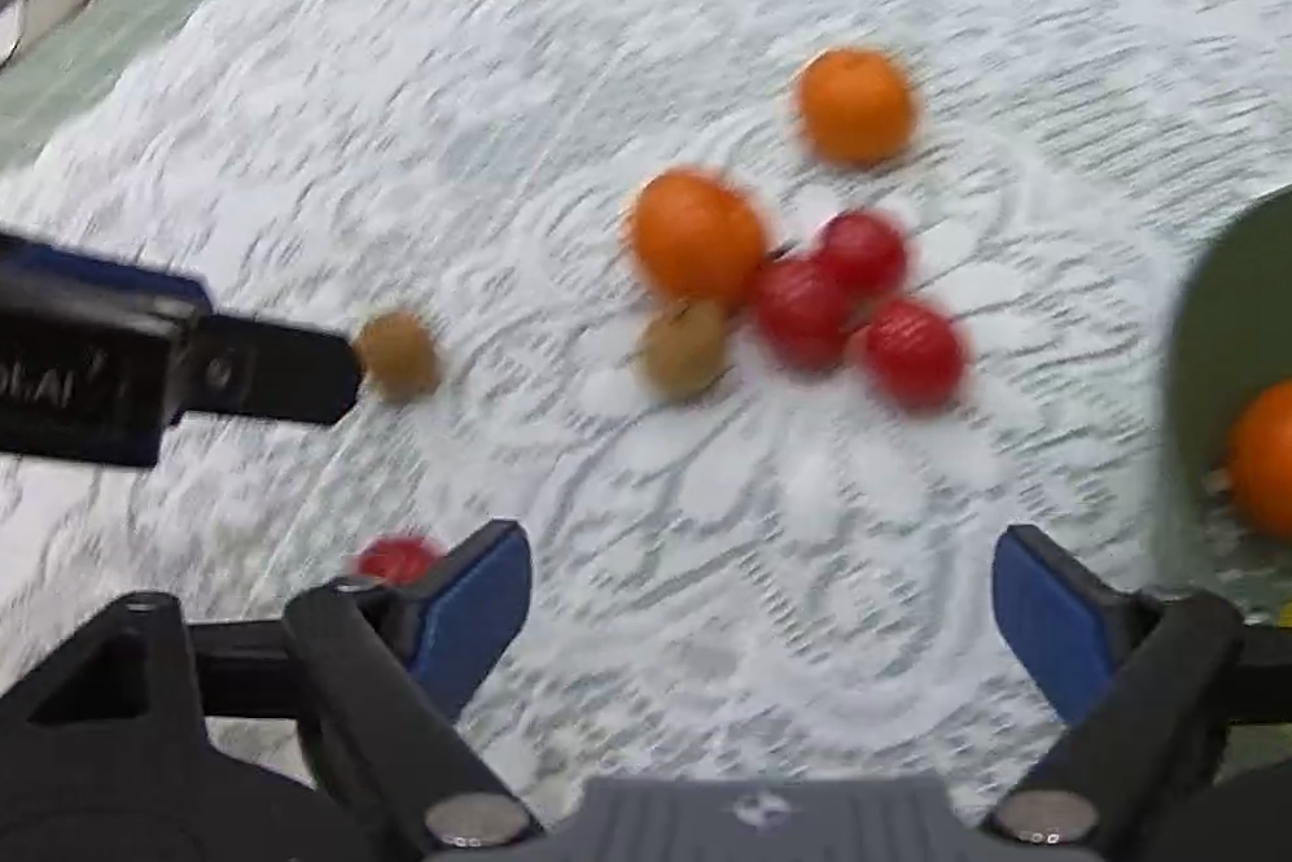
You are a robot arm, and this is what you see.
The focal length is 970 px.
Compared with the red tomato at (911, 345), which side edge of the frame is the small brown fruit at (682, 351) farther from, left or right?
Right.
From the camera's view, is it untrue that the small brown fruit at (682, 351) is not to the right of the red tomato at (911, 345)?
No.
